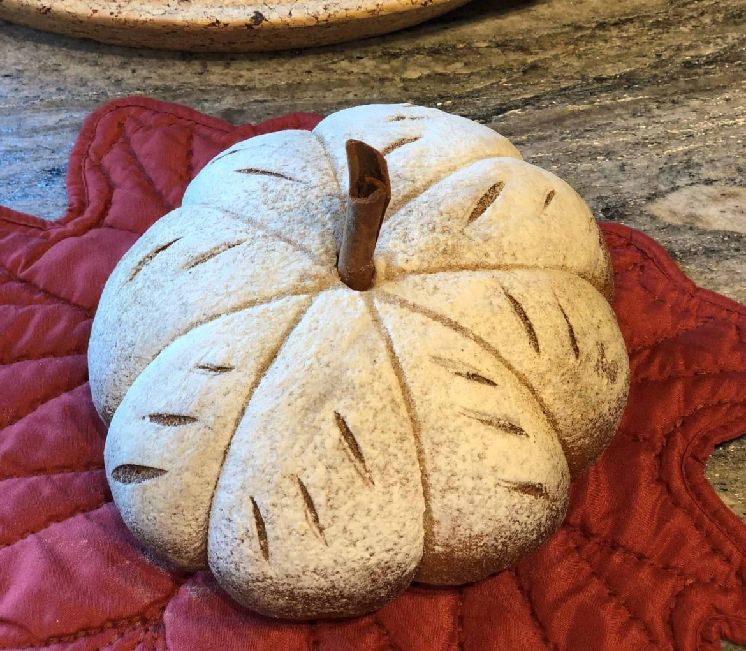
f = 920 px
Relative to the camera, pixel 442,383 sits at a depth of 391 mm.
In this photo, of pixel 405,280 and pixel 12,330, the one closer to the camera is pixel 405,280.
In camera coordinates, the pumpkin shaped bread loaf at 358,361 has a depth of 389 mm.
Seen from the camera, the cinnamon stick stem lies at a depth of 362 mm.
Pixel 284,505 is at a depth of 384 mm.
